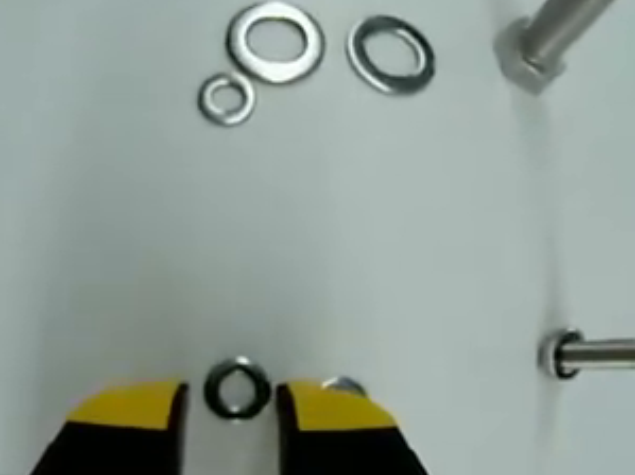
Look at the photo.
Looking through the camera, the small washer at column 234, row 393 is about 12.6 cm away.
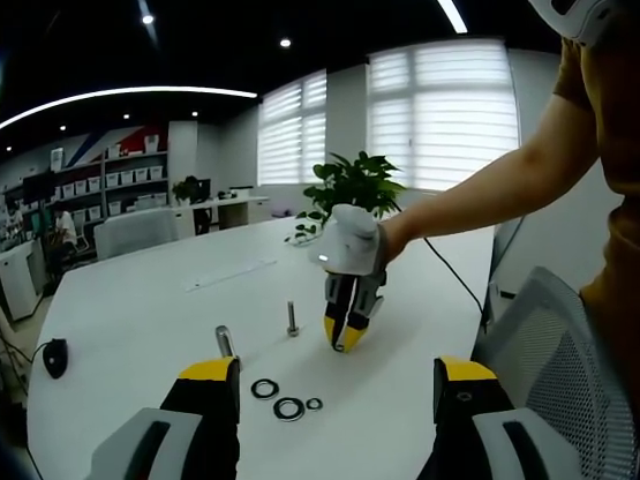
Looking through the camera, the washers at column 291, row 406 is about 23.3 cm away.
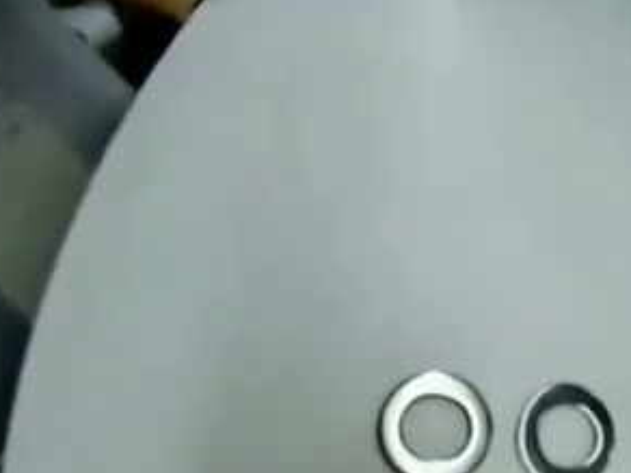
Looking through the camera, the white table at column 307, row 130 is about 20.2 cm away.
